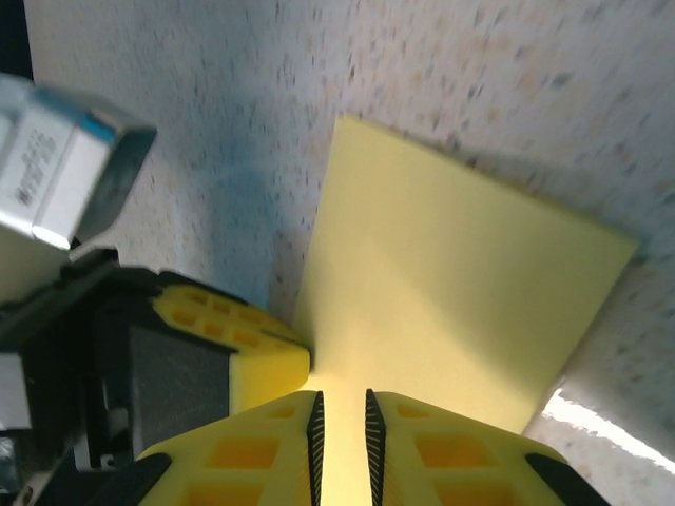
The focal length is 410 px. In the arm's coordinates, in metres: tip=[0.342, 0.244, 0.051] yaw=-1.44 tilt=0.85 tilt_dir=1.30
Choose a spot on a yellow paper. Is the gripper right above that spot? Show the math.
Yellow paper: pixel (454, 289)
Going straight down, the gripper lands at: (447, 358)
Gap right in the image ~ 0.002 m
Gap up in the image ~ 0.021 m
Image right, in the arm's axes = (cos(yaw), sin(yaw)) = (cos(-1.44), sin(-1.44)) = (0.130, -0.991)
Image up, in the arm's axes = (-sin(yaw), cos(yaw)) = (0.991, 0.130)
Move = gap right * image right + gap up * image up = 0.002 * (0.130, -0.991) + 0.021 * (0.991, 0.130) = (0.021, 0.001) m
New position = tip + move = (0.342, 0.244) + (0.021, 0.001) = (0.363, 0.245) m
Distance to move = sqrt(0.021**2 + 0.001**2) = 0.021 m
Lined up (within 0.02 m)? 0.021 >= 0.02, so no
